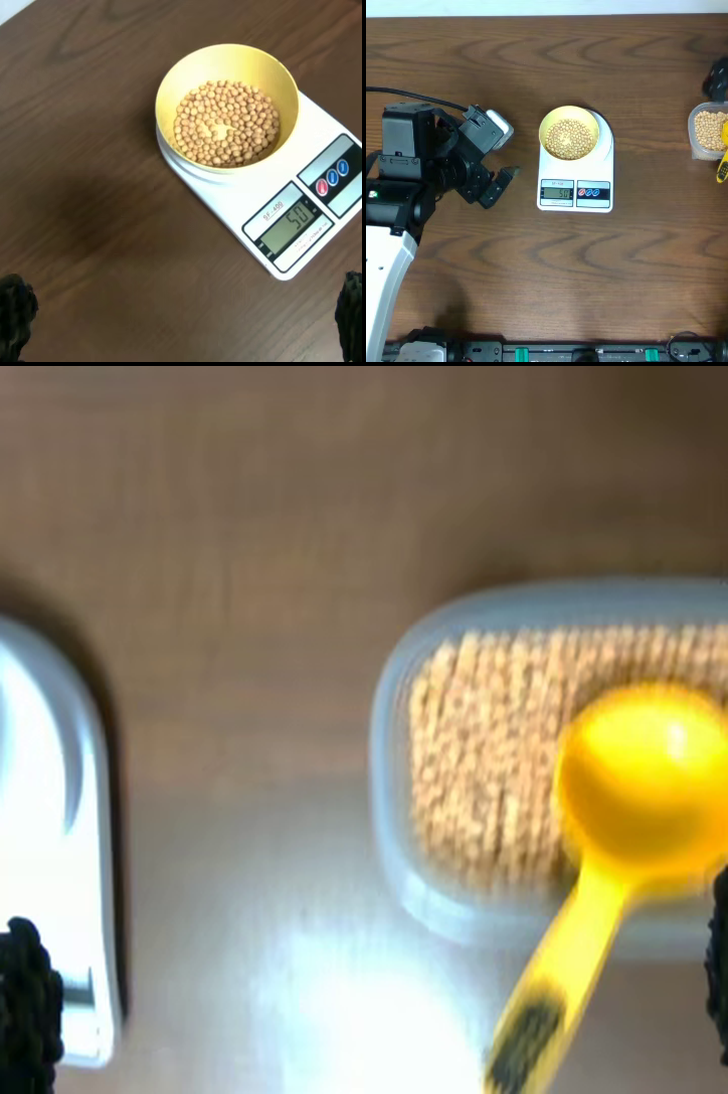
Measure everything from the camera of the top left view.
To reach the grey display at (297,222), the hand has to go right.
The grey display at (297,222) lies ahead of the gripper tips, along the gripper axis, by eighteen centimetres.
